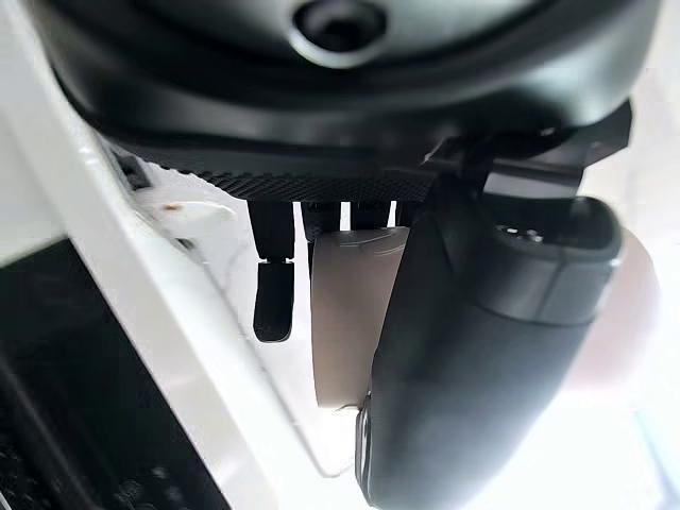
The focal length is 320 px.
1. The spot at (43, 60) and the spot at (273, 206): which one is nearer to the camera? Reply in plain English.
The nearer one is the spot at (273, 206).
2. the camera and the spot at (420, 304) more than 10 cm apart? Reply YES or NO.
NO
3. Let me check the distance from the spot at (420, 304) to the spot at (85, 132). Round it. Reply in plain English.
33 cm or so.
